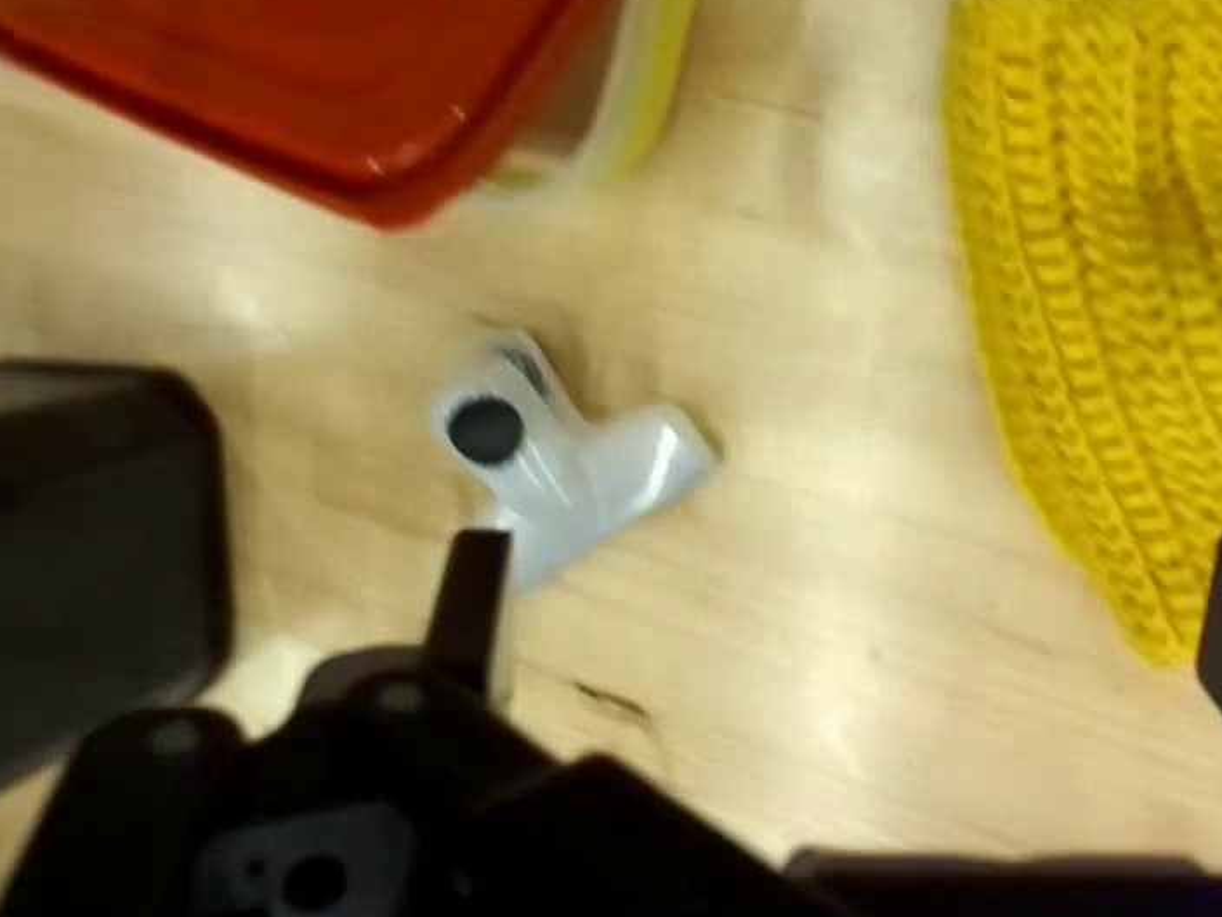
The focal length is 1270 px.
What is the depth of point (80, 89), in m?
0.303
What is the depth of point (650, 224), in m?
0.378
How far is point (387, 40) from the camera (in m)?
0.263
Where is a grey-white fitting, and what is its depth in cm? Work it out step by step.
Location: (582, 468)
Opposite edges: (497, 332), (621, 533)
Size in pixels = √((621 − 497)² + (533 − 332)²) = 236 px
Real size ≈ 7.4 cm
Distance from the camera = focal length × real size / size in pixels = 1270 × 7.4 / 236 = 39.8 cm
